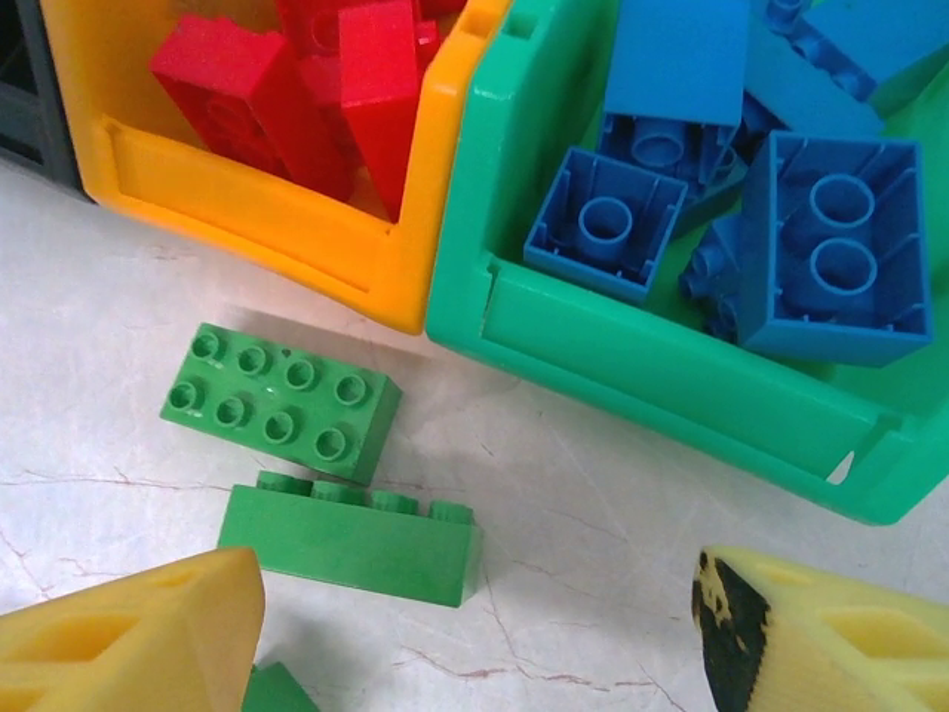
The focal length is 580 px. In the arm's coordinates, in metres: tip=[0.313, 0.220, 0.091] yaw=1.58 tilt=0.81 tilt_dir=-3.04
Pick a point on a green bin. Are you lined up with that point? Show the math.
Green bin: at (668, 371)
Spot straight below the gripper: (503, 573)
Offset right in the image ≈ 0.042 m
Offset up in the image ≈ 0.044 m
Image right, in the arm's axes = (cos(yaw), sin(yaw)) = (cos(1.58), sin(1.58)) = (-0.009, 1.000)
Image up, in the arm's axes = (-sin(yaw), cos(yaw)) = (-1.000, -0.009)
Move = offset right × image right + offset up × image up = 0.042 × (-0.009, 1.000) + 0.044 × (-1.000, -0.009) = (-0.044, 0.042) m
Goal = tip + move = (0.313, 0.220) + (-0.044, 0.042) = (0.269, 0.262) m
Length of the move = √((-0.044)² + 0.042²) = 0.061 m
Lined up (within 0.02 m)? 0.061 ≥ 0.02, so no
